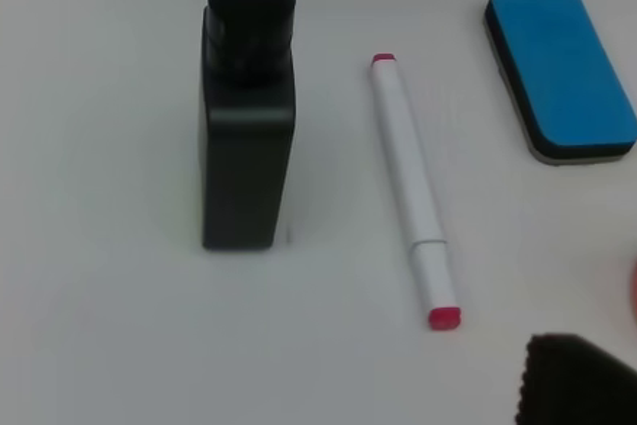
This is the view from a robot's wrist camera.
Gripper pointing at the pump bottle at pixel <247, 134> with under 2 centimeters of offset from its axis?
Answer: No
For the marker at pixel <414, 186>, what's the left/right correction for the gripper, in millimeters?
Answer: 102 millimeters to the right
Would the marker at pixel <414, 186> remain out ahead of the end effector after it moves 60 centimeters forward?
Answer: No
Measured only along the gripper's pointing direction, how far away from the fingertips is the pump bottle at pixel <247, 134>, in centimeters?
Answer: Approx. 20.7 centimeters
